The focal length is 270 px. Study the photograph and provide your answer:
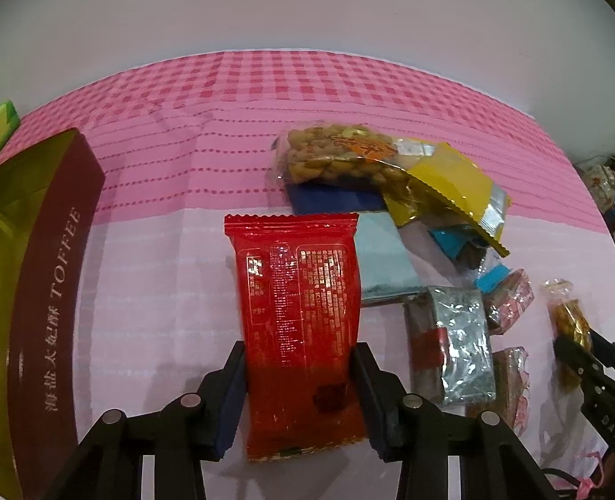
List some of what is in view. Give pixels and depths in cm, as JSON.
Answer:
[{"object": "yellow packet", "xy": [446, 185], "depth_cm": 13.0}, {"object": "red snack packet", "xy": [299, 295], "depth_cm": 10.3}, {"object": "silver packet", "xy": [458, 336], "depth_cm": 11.0}]

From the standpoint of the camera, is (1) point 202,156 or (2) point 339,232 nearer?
(2) point 339,232

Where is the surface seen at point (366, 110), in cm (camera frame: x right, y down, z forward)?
(5.8, -13.8, 23.9)

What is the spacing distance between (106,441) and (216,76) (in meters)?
0.33

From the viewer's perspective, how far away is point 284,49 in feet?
1.02

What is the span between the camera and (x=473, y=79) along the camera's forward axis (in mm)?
355

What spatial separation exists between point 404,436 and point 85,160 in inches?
8.87

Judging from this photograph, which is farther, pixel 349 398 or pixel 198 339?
pixel 198 339

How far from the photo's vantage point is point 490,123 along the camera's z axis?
0.965 feet

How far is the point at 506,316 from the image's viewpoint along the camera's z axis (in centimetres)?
11.6

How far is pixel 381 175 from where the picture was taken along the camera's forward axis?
15.0cm

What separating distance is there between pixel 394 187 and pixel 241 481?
178 mm

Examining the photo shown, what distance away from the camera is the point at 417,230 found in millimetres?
170

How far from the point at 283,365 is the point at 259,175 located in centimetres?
12.5

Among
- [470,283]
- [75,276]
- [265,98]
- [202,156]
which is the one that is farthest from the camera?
[265,98]

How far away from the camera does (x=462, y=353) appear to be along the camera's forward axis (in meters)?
0.11

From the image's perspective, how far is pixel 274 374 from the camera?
0.315 feet

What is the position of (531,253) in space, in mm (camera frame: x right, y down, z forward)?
(199, -3, 182)
